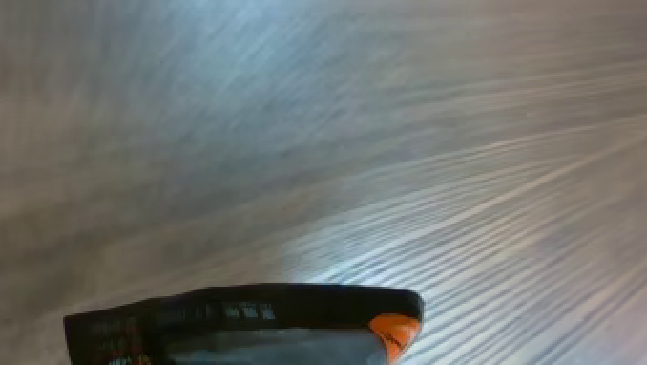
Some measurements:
(1) Compute the depth of the surface at (565,163) in camera coordinates.
Solution: 31.6 cm
(2) How far away from the viewer does the surface at (285,50) sit?
Solution: 17.0 cm
(3) distance from camera to the surface at (2,262)?
Solution: 13.1 cm
(4) Determine the distance from the surface at (565,163) to the surface at (75,107).
Solution: 25.2 cm
(5) Is distance camera to the surface at (548,278) smaller than 54 cm? (Y/N)
Solution: Y
(6) Tell me the distance between the camera and the surface at (75,107).
Solution: 13.3 cm
(7) Compared with the surface at (83,232), is the surface at (636,193) closer to the camera? (Y/N)
Solution: N
